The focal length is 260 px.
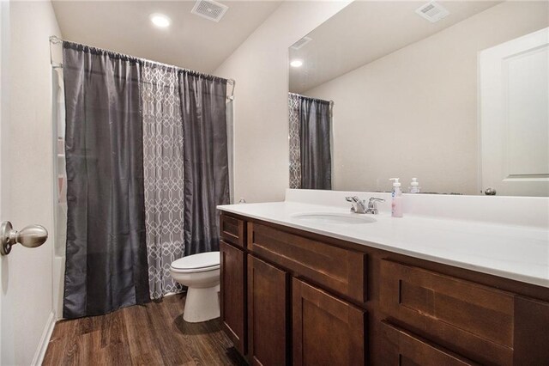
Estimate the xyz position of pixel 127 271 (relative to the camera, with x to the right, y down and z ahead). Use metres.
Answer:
(-1.24, 0.74, 2.18)

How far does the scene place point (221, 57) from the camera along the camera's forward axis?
9.26 feet

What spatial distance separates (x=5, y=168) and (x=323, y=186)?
151 centimetres

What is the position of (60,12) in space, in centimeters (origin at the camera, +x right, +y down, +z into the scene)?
(-169, -134, 204)

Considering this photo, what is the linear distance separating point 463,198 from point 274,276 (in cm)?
85

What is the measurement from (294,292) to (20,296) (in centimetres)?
129

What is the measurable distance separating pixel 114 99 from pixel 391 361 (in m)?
2.51

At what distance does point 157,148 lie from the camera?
233 centimetres

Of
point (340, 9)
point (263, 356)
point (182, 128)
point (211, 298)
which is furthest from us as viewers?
point (182, 128)

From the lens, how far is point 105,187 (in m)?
2.11

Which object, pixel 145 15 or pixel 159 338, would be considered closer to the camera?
pixel 159 338

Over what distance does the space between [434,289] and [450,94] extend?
91cm

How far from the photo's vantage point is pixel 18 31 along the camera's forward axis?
1255 mm

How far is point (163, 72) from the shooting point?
2385 mm

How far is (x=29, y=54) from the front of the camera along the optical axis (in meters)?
1.45

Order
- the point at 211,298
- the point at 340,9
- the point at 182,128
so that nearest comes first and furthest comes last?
the point at 340,9
the point at 211,298
the point at 182,128

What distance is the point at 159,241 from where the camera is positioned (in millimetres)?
2328

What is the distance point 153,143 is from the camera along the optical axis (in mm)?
2324

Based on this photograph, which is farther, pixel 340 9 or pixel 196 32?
pixel 196 32

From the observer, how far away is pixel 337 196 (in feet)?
5.27

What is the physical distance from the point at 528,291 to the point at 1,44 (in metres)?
1.10

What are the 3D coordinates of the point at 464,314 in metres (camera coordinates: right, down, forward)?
(0.42, 0.29, 0.57)

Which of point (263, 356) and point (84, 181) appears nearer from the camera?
point (263, 356)
